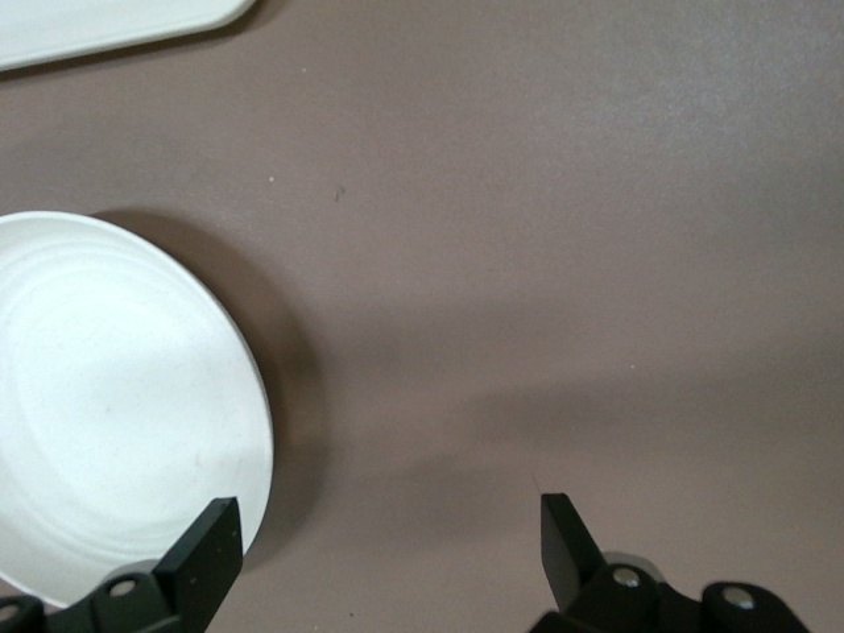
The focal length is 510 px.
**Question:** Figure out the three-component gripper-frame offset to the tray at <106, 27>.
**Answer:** Left: 125 millimetres / up: 177 millimetres / forward: 75 millimetres.

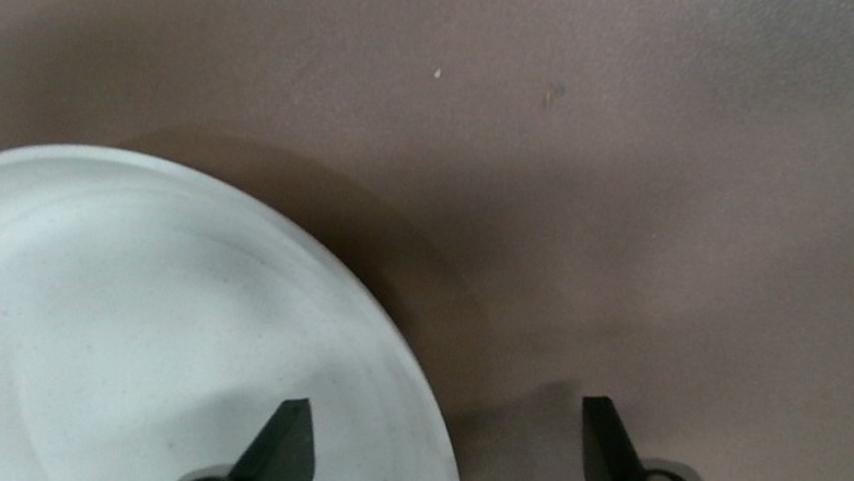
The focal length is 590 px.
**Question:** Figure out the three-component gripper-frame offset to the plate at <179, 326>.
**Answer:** Left: 81 millimetres / up: 22 millimetres / forward: 14 millimetres.

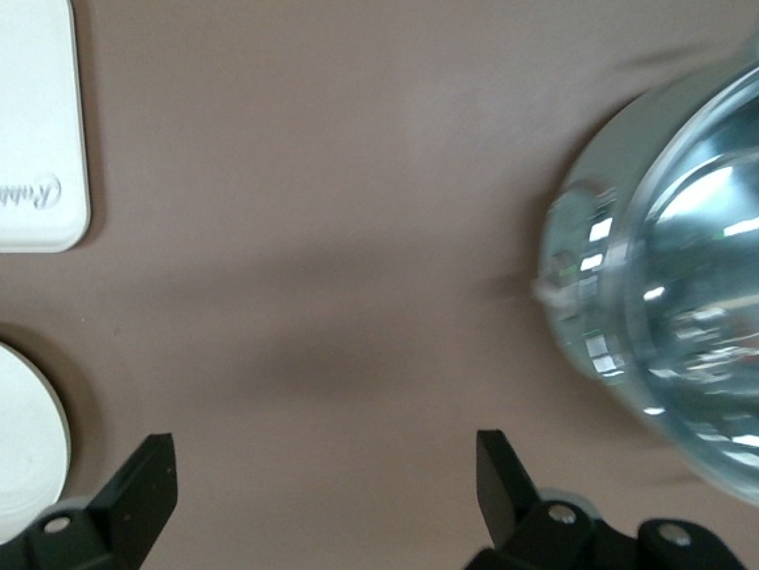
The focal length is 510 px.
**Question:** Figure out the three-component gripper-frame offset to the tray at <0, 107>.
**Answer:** Left: 281 millimetres / up: 150 millimetres / forward: 273 millimetres.

